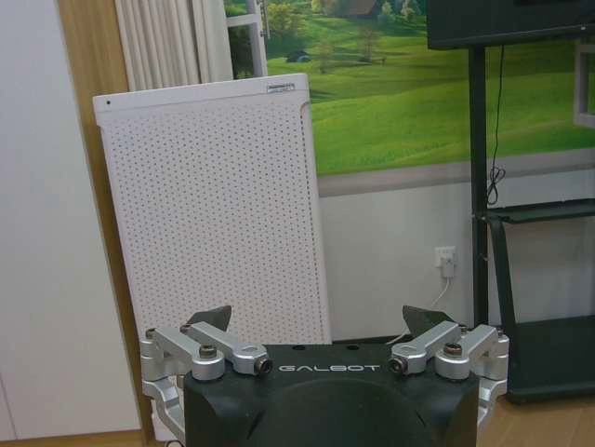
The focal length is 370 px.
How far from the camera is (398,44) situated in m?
1.384

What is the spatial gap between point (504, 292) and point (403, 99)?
80.3 centimetres

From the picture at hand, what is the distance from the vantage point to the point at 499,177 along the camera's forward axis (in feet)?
4.755

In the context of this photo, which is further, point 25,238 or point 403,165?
point 403,165

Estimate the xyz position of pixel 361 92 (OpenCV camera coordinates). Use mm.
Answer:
(244, -530, 1420)

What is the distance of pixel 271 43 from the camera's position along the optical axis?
1397 millimetres

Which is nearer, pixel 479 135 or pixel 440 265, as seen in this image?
pixel 479 135

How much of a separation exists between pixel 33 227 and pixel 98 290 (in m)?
0.248

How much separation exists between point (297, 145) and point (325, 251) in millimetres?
679

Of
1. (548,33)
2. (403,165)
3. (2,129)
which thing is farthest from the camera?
(403,165)

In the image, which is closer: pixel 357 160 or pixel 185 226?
pixel 185 226

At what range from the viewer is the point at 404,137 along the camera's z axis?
56.94 inches

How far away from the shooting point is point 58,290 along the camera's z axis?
105.8cm

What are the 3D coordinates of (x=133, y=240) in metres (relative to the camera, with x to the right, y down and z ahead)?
(-0.455, 0.033, 1.003)

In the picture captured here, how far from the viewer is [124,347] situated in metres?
1.088

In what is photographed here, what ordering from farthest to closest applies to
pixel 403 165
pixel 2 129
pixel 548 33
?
pixel 403 165, pixel 548 33, pixel 2 129

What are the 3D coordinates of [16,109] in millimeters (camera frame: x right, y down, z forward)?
(-757, -320, 970)

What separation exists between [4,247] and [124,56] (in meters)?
0.731

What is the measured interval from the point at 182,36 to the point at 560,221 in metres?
1.624

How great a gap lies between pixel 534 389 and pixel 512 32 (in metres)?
1.119

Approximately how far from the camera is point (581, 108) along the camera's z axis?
1407mm

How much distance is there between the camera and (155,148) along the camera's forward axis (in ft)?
3.131

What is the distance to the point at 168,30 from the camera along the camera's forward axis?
1.250 meters
